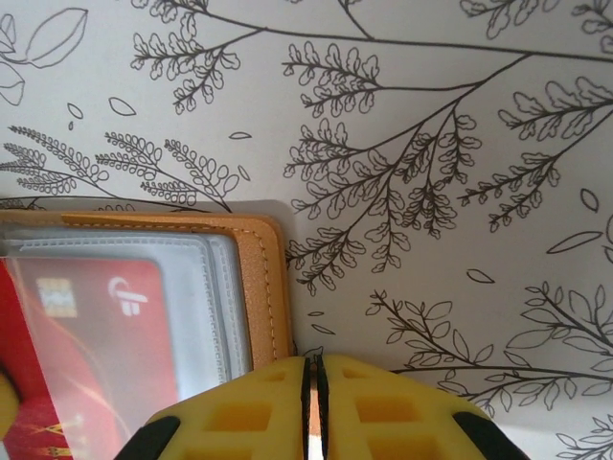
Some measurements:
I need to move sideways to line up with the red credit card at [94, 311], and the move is 5.6 centimeters left.
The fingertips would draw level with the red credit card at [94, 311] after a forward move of 0.8 centimeters.
